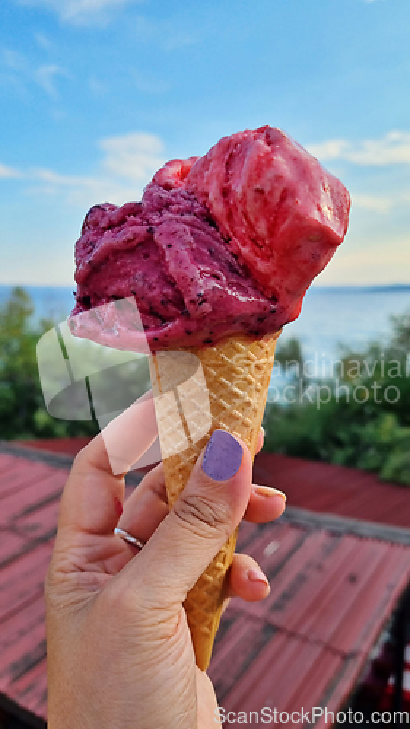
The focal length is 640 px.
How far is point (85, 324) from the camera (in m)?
0.203
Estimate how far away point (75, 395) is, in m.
0.246
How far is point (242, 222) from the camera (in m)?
0.190
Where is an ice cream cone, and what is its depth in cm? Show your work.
Location: (191, 426)
Opposite edges: (197, 662), (218, 344)
Span in pixels = √((218 − 197)² + (662 − 344)²) = 319 px
Real span ≈ 10.5 cm
Distance = focal length × real span ÷ span in pixels = 640 × 10.5 ÷ 319 = 21.1 cm
